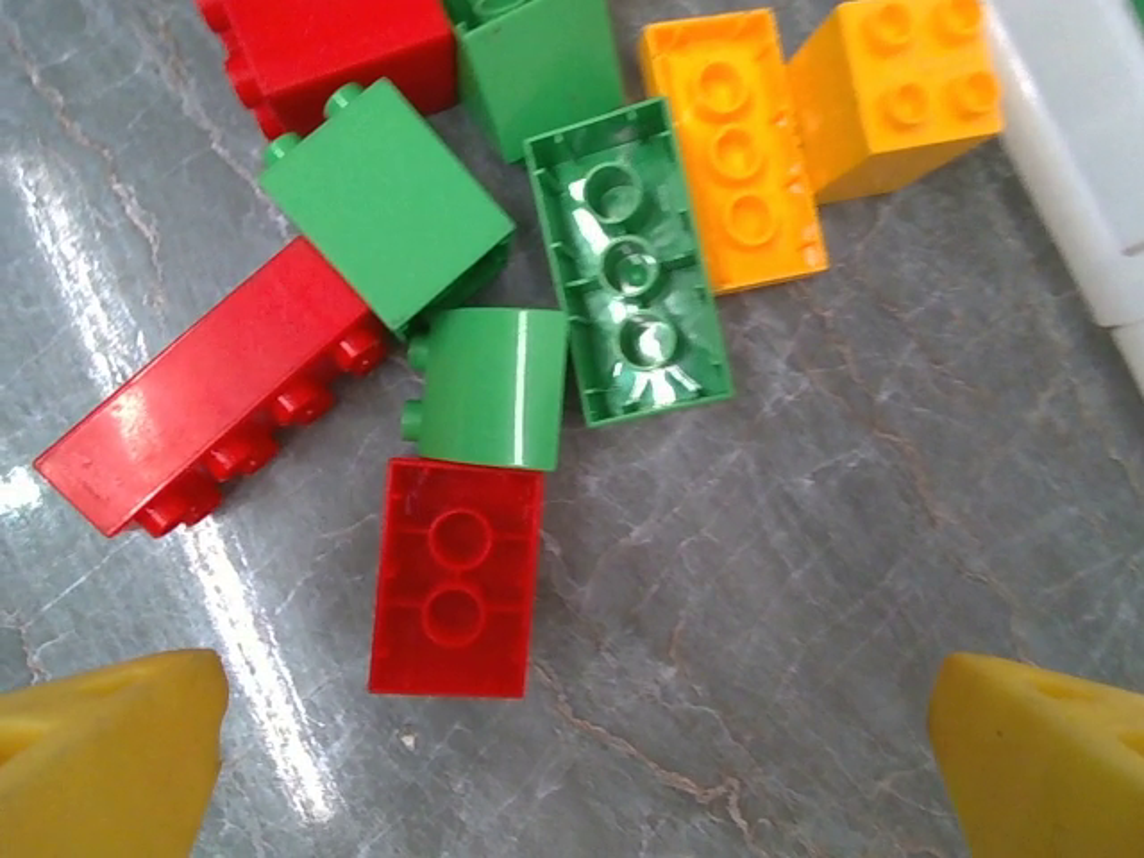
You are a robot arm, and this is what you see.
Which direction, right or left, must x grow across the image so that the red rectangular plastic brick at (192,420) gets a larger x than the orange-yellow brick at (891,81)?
left

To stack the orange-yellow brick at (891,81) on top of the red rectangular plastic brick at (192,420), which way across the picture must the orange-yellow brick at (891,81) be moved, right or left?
left

